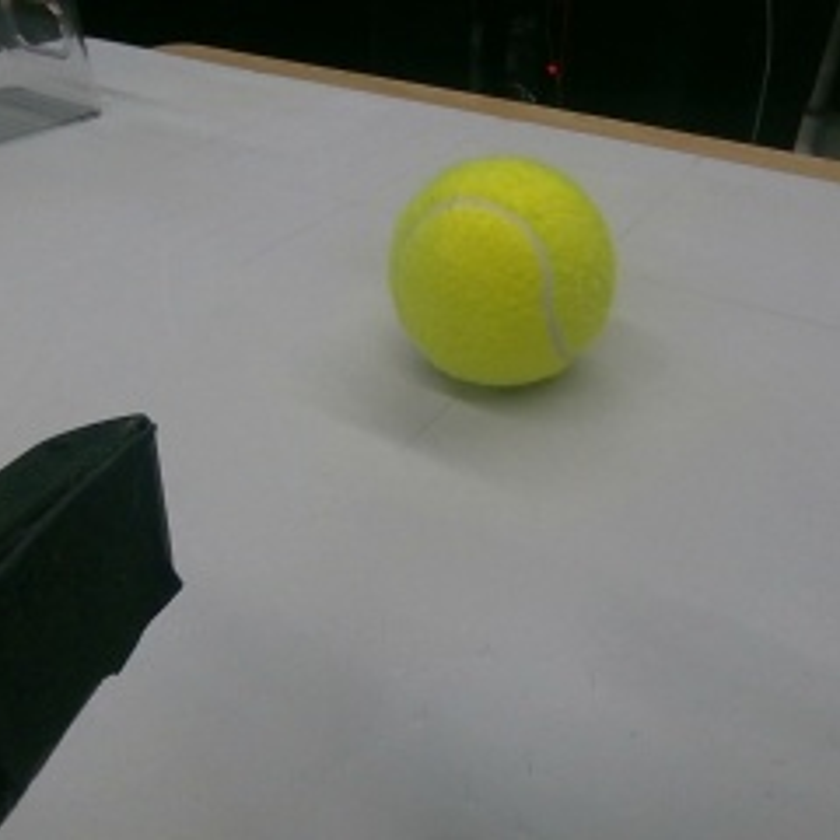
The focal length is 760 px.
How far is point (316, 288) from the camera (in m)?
0.285
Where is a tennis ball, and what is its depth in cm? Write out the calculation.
Position in the image: (505, 253)
Endpoints: (390, 271), (614, 271)
Apparent size = 614 - 390 = 224 px
Actual size ~ 6.3 cm
Distance = focal length * actual size / apparent size = 760 * 6.3 / 224 = 21.4 cm
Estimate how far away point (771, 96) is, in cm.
146.9
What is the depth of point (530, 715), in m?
0.151
